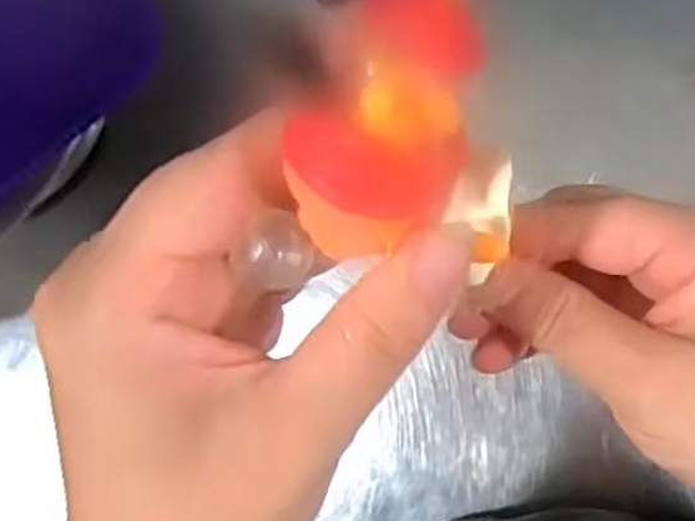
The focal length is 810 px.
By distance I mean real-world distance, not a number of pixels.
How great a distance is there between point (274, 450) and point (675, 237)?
0.341 feet

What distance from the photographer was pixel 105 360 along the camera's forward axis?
6.71 inches

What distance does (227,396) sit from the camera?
0.172 meters

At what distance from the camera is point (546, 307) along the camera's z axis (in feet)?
0.645

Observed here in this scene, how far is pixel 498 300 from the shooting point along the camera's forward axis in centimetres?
20.2

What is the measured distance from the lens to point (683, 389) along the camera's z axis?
17.9cm

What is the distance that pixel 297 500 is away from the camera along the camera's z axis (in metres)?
0.173

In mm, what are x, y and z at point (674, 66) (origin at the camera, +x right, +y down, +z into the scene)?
(193, -116, 457)

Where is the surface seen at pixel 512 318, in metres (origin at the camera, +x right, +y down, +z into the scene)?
(0.042, 0.015, 0.202)

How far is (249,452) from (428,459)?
31.1 cm

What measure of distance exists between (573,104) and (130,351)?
349 mm

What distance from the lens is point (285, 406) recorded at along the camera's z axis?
0.170 metres

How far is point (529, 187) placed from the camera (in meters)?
0.449

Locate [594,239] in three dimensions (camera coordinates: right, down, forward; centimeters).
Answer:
(6.1, -0.5, 19.4)

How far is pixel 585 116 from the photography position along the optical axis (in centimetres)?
45.5

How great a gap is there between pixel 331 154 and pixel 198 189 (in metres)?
0.034

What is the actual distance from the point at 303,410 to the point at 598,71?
0.355 meters
